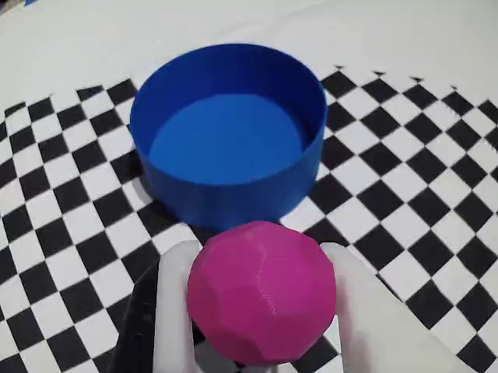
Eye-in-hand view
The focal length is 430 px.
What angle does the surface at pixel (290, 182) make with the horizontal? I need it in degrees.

89

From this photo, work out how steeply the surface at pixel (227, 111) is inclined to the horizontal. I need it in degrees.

1

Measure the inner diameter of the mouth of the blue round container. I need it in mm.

98

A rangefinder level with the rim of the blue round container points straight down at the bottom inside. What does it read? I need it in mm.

38

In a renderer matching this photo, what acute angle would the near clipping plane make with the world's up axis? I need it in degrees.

56

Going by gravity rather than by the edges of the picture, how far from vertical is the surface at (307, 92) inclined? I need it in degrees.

1

